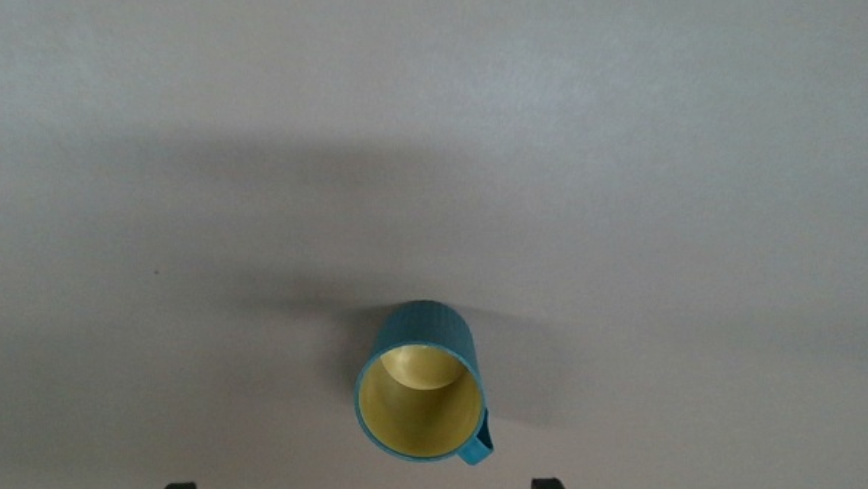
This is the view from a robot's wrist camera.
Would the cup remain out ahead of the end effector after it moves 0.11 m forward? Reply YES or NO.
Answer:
YES
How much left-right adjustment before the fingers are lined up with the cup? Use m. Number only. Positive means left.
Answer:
-0.026
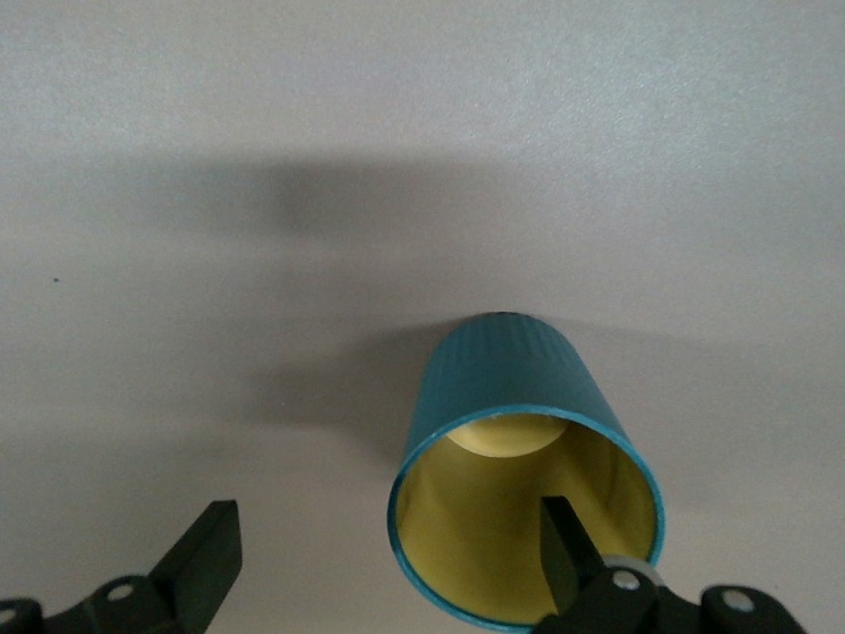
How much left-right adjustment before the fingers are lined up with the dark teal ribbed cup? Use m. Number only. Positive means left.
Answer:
-0.037
